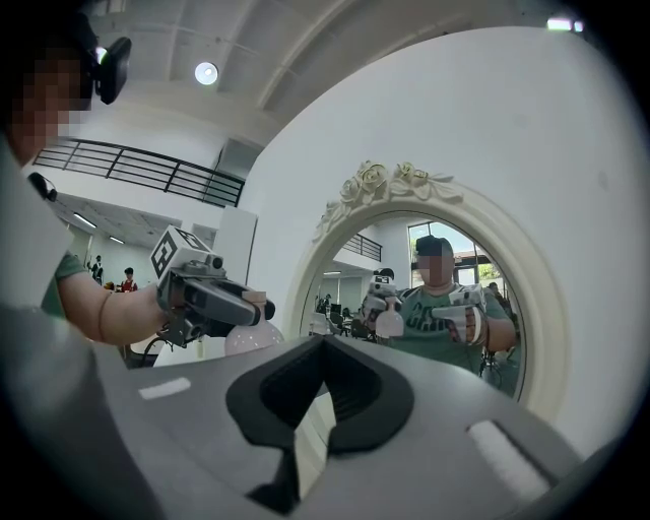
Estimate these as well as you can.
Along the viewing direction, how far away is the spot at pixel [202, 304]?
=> 5.6 inches
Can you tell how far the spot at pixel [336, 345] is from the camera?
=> 3.6 inches
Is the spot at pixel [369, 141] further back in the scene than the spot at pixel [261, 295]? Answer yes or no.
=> yes
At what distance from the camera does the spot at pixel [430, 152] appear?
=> 7.0 inches
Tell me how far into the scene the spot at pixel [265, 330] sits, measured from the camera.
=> 6.3 inches
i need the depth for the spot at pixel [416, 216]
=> 8.3 inches
